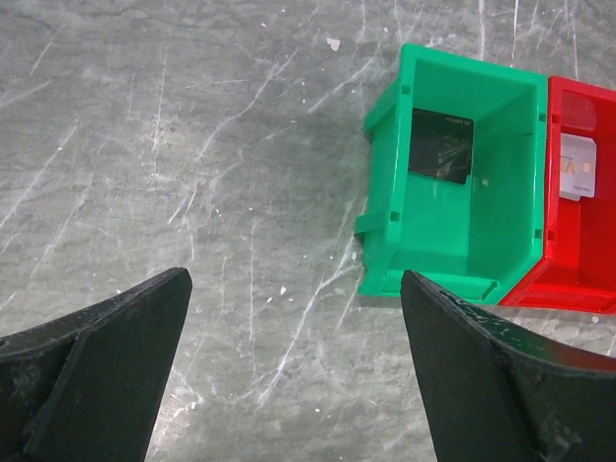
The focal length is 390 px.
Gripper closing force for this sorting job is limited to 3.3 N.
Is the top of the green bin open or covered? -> The top of the green bin is open.
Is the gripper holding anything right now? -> No, there is nothing between the gripper's fingers.
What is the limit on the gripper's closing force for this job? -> 3.3 N
Compare the spot at <109, 334> with the spot at <236, 216>: which one is closer to the camera? -> In the comparison between the spot at <109, 334> and the spot at <236, 216>, the closer to the camera is the spot at <109, 334>.
camera-to-spot at <568, 58> minus camera-to-spot at <235, 302>? A rough figure will do. -> The extra depth of the spot at <568, 58> over the spot at <235, 302> is 0.08 meters.
From the camera, how far is the spot at <441, 145>? A rough figure will do. -> Seen from the camera, the spot at <441, 145> lies at a depth of 0.35 meters.
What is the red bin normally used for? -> It is normally used for storing or sorting small items.
Estimate the distance between the camera and the green bin at <420, 259>. A rough figure will do. -> Seen from the camera, the green bin at <420, 259> lies at a depth of 0.34 meters.
